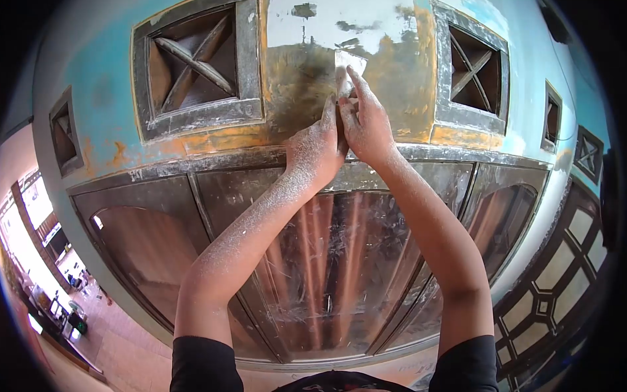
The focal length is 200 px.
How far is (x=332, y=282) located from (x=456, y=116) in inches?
34.70

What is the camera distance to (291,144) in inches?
12.01

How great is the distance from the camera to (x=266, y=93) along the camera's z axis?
0.333 meters

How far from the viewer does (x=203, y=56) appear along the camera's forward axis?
0.302 m

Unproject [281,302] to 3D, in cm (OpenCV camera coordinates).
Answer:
(-16.7, 57.8, 98.4)

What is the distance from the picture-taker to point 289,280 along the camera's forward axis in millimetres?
915

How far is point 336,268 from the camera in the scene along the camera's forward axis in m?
0.899

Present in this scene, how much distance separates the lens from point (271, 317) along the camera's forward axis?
0.744 m

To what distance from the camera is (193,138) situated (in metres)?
0.355

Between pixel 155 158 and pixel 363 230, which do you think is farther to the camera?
pixel 363 230

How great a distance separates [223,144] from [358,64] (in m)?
0.293

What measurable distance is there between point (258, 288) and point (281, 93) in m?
0.592

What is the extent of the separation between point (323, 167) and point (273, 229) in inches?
4.43

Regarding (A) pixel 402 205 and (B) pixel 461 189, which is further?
(B) pixel 461 189

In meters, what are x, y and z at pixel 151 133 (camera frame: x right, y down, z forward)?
(-0.361, -0.145, 0.333)

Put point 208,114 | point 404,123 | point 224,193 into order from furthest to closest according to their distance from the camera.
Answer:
point 224,193 > point 404,123 > point 208,114

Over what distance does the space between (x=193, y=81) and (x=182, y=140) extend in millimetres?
149

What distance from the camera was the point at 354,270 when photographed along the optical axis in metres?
0.876

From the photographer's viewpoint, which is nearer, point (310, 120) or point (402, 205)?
point (402, 205)

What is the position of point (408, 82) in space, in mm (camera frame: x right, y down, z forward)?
(191, -225, 327)

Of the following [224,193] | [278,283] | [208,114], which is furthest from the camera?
[278,283]

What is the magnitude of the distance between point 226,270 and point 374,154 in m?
0.261

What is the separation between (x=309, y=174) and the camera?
28.9 cm
